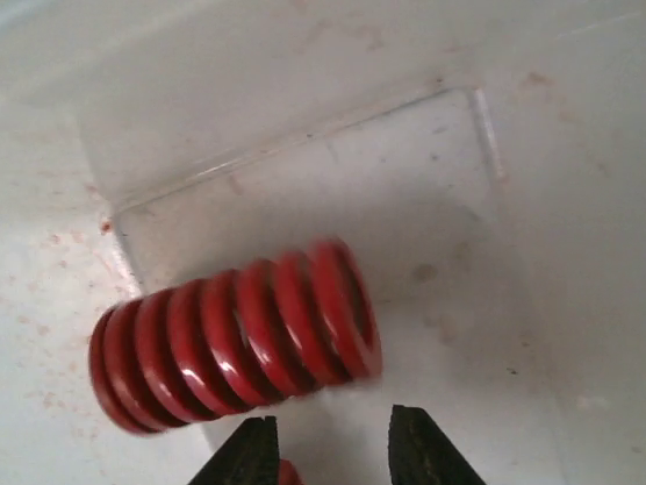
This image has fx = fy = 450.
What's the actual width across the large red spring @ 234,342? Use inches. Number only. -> 1
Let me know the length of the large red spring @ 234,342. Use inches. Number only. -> 2
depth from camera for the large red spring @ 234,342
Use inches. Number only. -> 3
